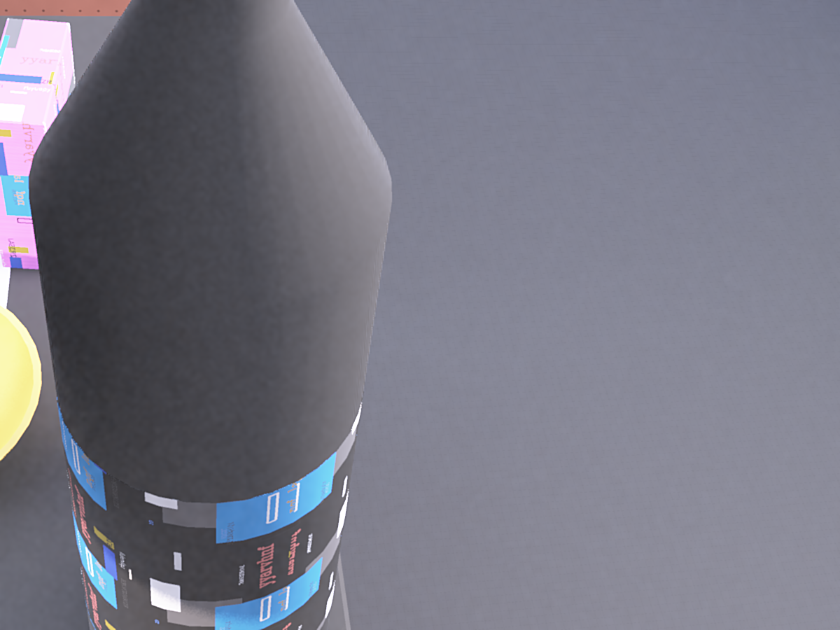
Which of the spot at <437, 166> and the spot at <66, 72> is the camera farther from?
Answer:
The spot at <437, 166>
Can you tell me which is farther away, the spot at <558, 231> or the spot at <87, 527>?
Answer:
The spot at <558, 231>
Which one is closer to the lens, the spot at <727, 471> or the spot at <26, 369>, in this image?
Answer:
The spot at <26, 369>
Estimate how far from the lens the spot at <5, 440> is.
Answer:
~50.9 centimeters
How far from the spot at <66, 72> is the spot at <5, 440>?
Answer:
~17.3 centimeters
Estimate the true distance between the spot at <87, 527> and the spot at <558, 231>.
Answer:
~129.4 centimeters
